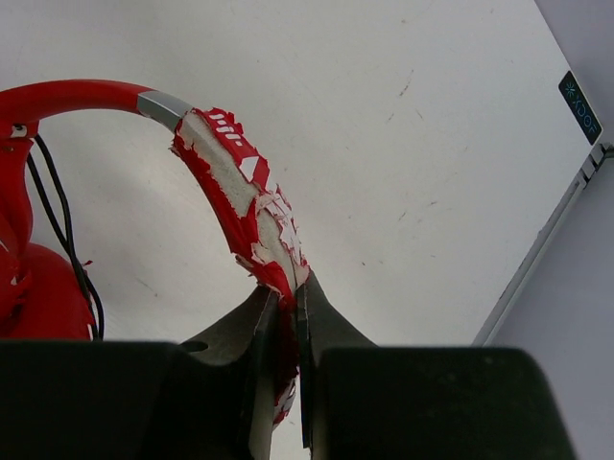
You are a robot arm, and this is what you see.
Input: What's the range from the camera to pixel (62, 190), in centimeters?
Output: 28.2 cm
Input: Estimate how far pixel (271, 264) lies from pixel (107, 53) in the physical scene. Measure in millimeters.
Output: 272 mm
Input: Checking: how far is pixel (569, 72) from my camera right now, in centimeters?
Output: 50.0 cm
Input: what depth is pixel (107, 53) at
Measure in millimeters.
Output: 288 mm
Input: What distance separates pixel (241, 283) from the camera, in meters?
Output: 0.343 m
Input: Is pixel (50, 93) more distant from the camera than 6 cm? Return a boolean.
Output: True
